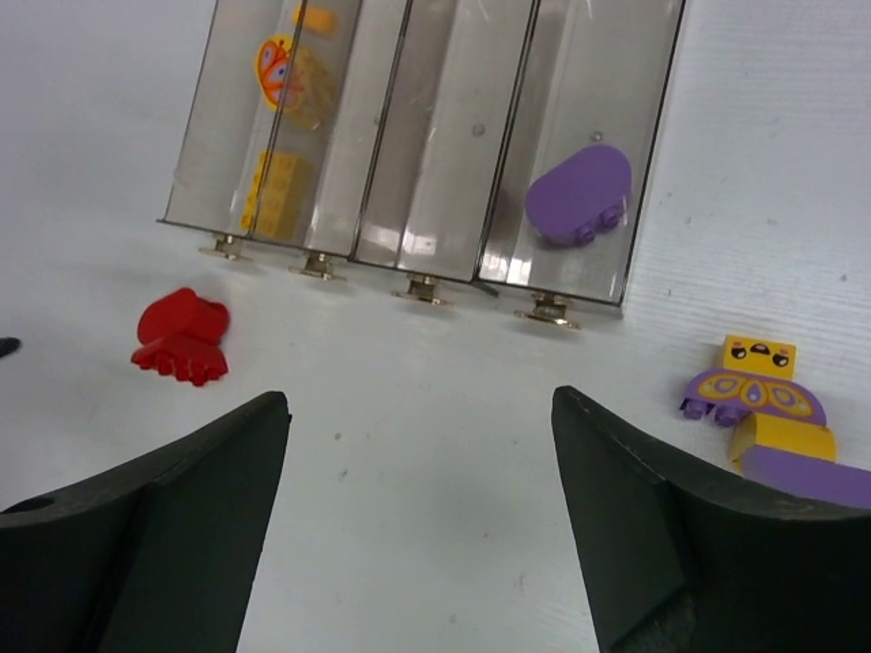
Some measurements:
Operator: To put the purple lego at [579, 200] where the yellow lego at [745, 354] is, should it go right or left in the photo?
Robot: right
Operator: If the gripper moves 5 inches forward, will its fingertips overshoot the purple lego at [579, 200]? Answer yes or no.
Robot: no
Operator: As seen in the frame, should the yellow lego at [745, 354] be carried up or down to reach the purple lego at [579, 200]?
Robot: up
